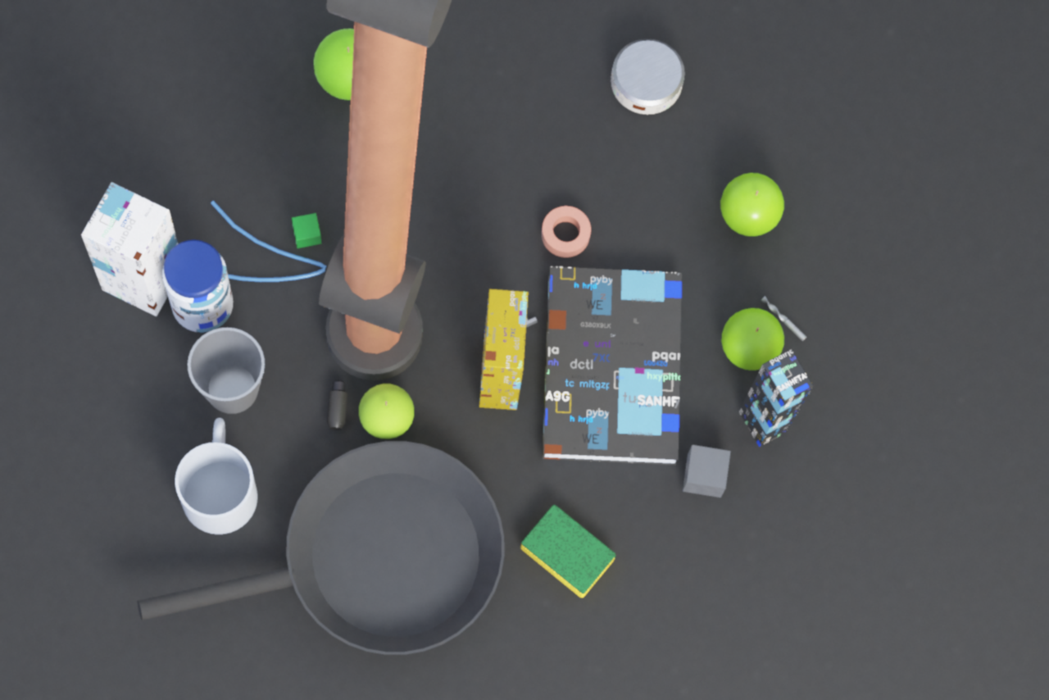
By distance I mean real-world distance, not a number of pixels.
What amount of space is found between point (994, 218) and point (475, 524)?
71.6cm

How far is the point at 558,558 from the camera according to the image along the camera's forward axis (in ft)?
8.98

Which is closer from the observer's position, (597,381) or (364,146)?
(364,146)

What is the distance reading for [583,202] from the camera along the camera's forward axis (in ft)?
9.48

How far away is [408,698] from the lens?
2.71m

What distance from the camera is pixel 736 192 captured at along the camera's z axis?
283.5 cm

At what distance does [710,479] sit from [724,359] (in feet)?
0.53

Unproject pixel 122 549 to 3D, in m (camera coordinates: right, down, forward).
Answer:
(-0.447, 0.222, 2.746)

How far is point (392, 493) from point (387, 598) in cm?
12.0

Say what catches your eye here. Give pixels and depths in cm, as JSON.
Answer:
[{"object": "pan", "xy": [381, 551], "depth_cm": 275.5}, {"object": "cube", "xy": [306, 230], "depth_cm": 283.2}]

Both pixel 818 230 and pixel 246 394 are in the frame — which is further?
pixel 818 230

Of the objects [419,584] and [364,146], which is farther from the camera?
[419,584]

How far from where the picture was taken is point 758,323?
278.8 cm

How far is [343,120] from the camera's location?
2.90 m

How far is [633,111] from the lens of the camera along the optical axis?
2917 millimetres

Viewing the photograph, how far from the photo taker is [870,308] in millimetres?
2868

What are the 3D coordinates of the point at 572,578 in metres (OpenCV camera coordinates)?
(0.053, 0.253, 2.732)

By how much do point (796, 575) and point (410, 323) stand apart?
520 millimetres
